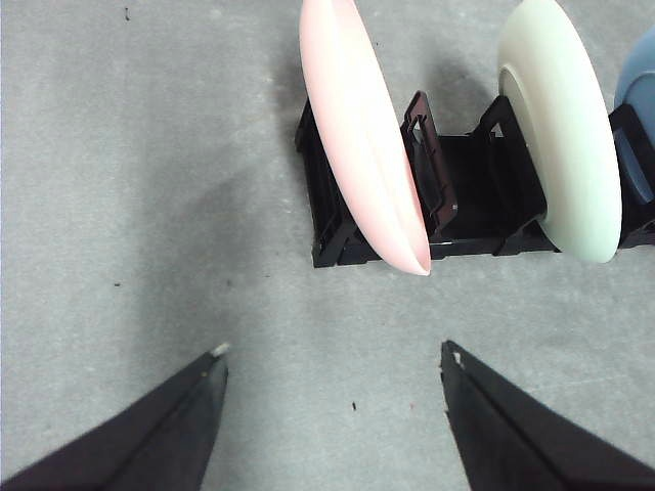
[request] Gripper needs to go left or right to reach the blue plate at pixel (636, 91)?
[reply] Right
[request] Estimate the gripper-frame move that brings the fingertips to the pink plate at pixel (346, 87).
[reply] Right: 0.2 in, then up: 2.5 in, then forward: 5.2 in
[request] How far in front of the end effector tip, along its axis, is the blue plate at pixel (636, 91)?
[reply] 12.7 in
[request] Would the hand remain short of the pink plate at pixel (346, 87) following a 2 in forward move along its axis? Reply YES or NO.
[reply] YES
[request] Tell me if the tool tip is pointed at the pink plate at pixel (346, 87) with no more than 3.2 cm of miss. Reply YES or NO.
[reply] NO
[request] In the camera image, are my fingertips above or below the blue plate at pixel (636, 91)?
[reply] Below
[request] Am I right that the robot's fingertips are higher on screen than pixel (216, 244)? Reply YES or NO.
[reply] NO
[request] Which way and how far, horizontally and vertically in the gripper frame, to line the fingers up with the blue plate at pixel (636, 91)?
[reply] Right: 10.3 in, then up: 2.2 in
